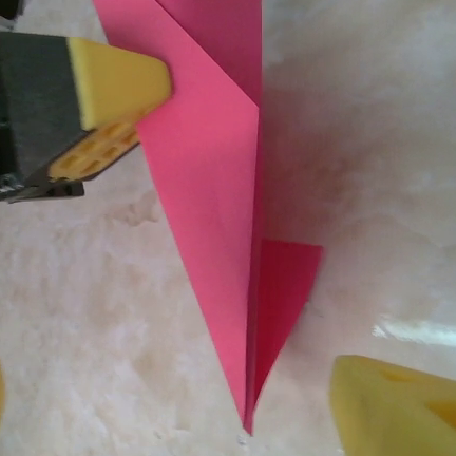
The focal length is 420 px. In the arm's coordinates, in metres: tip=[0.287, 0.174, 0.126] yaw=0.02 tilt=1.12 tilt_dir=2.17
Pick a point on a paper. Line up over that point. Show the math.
Paper: at (173, 13)
Where the gripper would land: (390, 382)
Error right in the image ≈ -0.006 m
Error up in the image ≈ 0.125 m
Image right, in the arm's axes = (cos(yaw), sin(yaw)) = (cos(0.02), sin(0.02)) = (1.000, 0.020)
Image up, in the arm's axes = (-sin(yaw), cos(yaw)) = (-0.020, 1.000)
Move = error right × image right + error up × image up = -0.006 × (1.000, 0.020) + 0.125 × (-0.020, 1.000) = (-0.009, 0.125) m
New position = tip + move = (0.287, 0.174) + (-0.009, 0.125) = (0.278, 0.299) m
Distance to move = √((-0.009)² + 0.125²) = 0.125 m
Lined up to begin with (within 0.02 m)? 0.125 ≥ 0.02, so no
